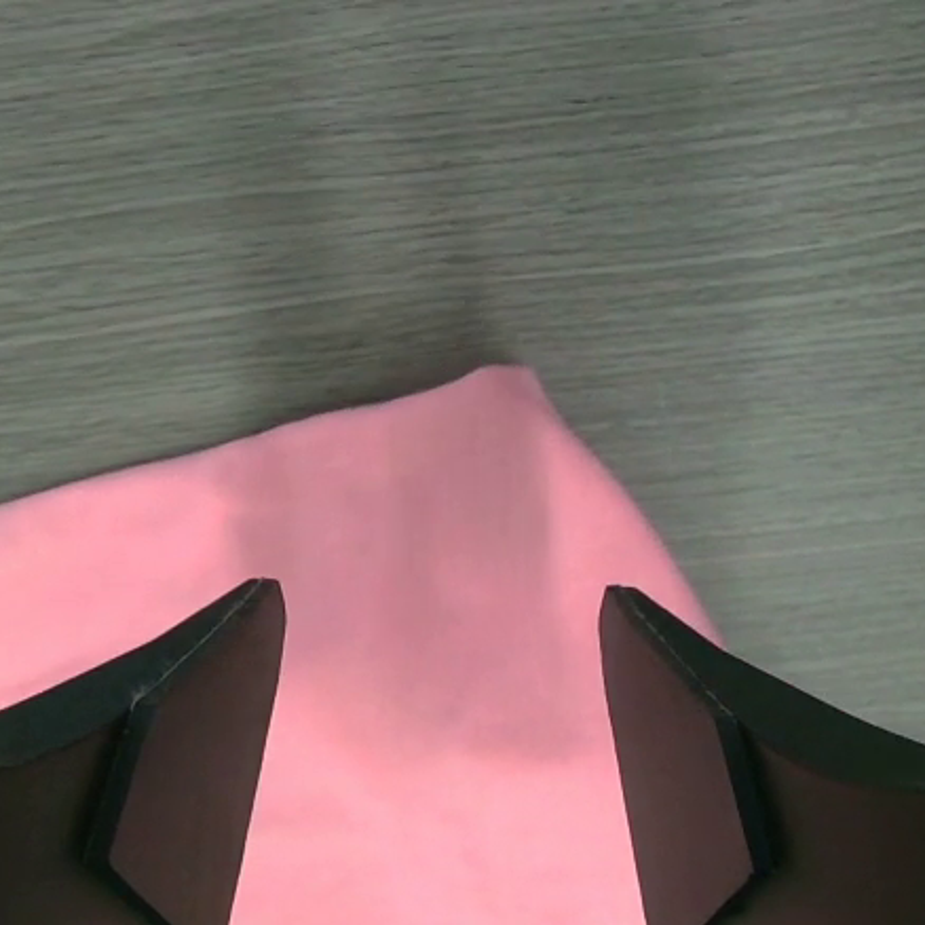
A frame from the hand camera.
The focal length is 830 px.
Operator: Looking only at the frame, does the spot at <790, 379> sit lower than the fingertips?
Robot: no
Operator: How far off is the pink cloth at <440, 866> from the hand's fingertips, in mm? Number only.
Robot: 113
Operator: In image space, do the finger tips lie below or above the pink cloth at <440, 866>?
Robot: above
